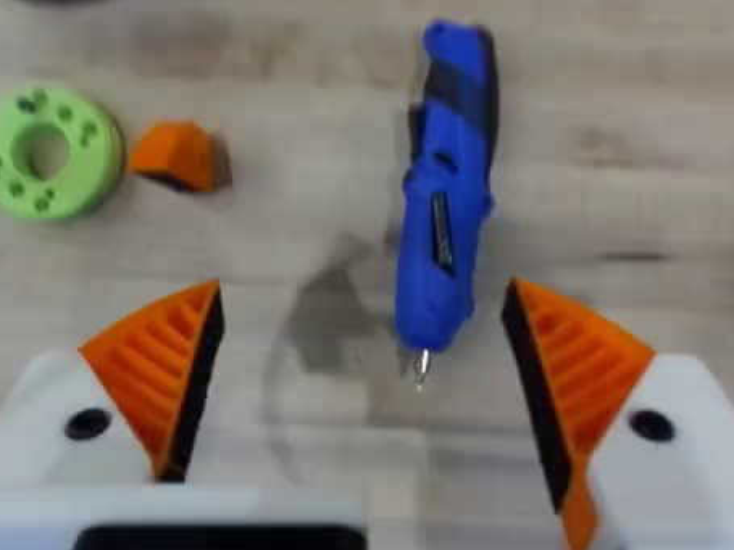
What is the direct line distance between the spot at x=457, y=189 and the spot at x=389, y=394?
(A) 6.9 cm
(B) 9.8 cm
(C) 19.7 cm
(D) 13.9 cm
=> D
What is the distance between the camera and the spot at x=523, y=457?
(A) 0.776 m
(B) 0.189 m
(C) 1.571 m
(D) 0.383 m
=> D
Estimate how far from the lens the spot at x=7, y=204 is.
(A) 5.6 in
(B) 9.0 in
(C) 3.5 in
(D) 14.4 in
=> D
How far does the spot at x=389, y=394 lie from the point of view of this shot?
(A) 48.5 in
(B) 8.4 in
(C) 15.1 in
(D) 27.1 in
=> C
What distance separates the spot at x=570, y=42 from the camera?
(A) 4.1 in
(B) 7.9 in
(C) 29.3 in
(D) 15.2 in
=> D
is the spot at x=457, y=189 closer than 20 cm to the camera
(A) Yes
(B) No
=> B
